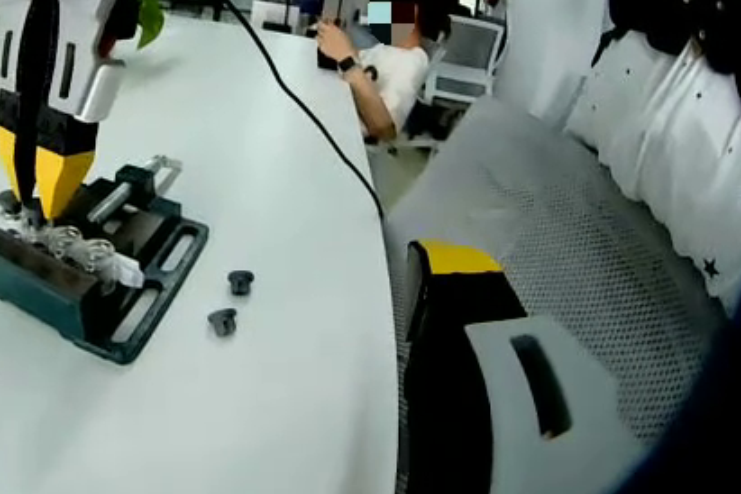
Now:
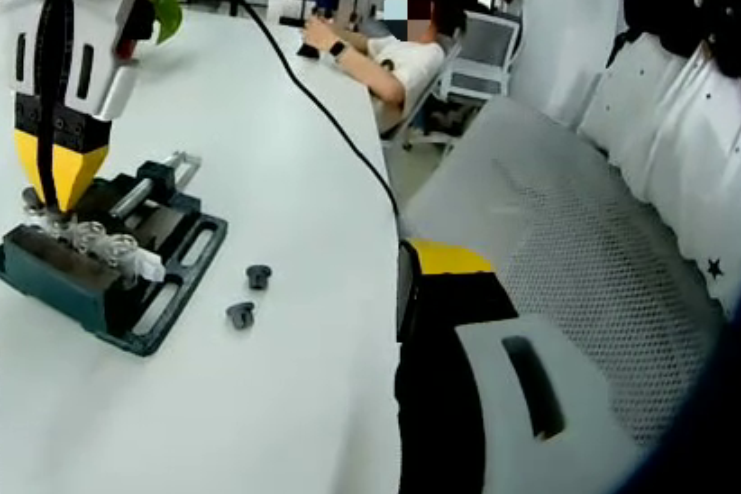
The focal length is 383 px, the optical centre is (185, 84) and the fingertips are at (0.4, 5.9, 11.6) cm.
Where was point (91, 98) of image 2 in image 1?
[72, 97]
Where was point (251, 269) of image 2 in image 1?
[233, 275]
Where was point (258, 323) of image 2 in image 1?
[241, 330]
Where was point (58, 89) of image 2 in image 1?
[42, 90]
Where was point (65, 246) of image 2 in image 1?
[42, 251]
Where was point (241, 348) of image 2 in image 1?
[224, 355]
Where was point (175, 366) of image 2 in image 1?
[157, 374]
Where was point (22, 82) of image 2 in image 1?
[6, 78]
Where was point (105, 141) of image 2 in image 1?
[91, 146]
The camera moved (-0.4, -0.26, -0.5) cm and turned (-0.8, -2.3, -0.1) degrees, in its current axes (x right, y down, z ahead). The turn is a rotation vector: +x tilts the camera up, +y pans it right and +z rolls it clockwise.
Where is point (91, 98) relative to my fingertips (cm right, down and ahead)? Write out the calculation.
Match in image 1: (72, 97)
Lens distortion: small
Corrected for the turn = (72, 97) rotated by (0.8, 2.3, 0.1) degrees = (89, 91)
Disparity in y = 91 − 98 = -7 px, too small to triangulate
Depth by eye ≈ 18.3 cm
Right of the camera = (x − centre x) × depth / focal length = (91 − 185) × 18.3 / 383 = -4.5 cm
Down from the camera = (y − centre y) × depth / focal length = (98 − 84) × 18.3 / 383 = 0.7 cm
Offset = (right, down, depth) − fingertips = (-4.5, 0.7, 18.3) − (0.4, 5.9, 11.6) = (-4.9, -5.2, 6.7) cm
Between the fingers? no
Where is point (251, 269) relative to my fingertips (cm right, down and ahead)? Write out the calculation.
Match in image 1: (233, 275)
Lens distortion: too large to triangulate
Depth by eye ≈ 25.6 cm
Right of the camera ≈ 4.9 cm
Down from the camera ≈ 13.7 cm
Offset = (right, down, depth) − fingertips = (4.9, 13.7, 25.6) − (0.4, 5.9, 11.6) = (4.5, 7.8, 14.0) cm
Between the fingers? no
